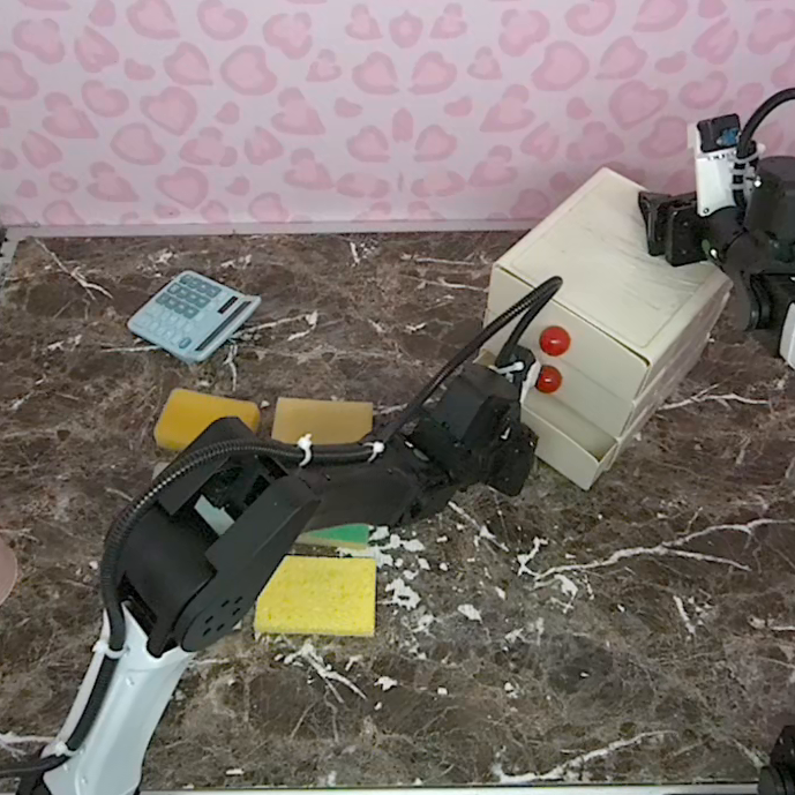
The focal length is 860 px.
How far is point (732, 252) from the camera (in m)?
0.80
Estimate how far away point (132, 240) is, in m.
1.24
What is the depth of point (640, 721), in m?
0.82
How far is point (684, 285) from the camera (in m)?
0.88
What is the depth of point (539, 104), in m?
1.12
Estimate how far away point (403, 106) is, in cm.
112.5
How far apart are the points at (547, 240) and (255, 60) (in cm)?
43.3
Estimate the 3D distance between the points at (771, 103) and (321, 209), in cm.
66.4
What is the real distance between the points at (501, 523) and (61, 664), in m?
0.47
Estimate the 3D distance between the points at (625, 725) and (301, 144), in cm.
77.8
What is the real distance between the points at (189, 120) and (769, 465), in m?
0.83
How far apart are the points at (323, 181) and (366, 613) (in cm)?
59.5
